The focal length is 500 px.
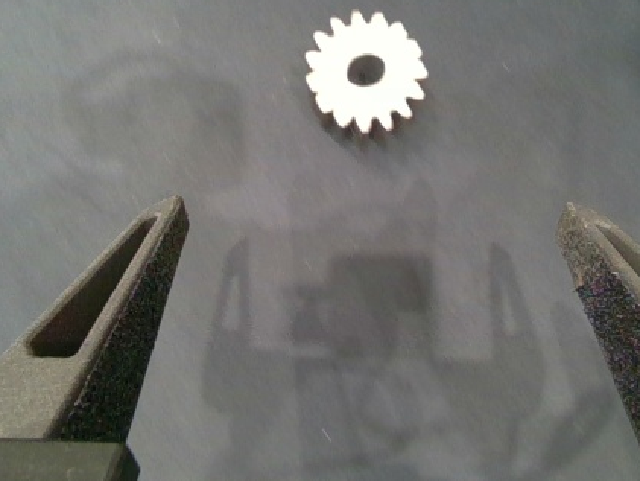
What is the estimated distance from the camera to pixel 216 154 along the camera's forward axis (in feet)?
0.657

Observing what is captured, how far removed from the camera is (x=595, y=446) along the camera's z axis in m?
0.190

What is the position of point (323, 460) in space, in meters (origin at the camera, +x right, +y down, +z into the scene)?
(0.001, 0.085, 0.191)

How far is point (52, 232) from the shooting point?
0.199 meters

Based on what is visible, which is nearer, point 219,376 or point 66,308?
point 66,308

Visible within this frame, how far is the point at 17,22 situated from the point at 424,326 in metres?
0.210

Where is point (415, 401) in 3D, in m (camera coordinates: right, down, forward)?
(0.037, 0.062, 0.193)

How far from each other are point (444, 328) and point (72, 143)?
0.550 feet

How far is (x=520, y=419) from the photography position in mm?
192

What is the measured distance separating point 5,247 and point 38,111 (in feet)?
0.186

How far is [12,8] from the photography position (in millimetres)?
206

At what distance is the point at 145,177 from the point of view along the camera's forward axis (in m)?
0.200

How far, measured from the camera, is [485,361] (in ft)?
0.634

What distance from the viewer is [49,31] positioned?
0.673ft

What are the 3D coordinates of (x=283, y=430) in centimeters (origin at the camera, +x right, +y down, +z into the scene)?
(-1.4, 7.3, 19.2)

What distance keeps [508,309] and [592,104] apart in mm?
92

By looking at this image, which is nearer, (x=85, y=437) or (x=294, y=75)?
(x=85, y=437)

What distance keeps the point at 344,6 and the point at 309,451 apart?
180mm

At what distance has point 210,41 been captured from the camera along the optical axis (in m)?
0.204

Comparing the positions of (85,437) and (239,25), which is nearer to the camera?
(85,437)

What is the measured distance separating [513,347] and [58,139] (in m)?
0.201
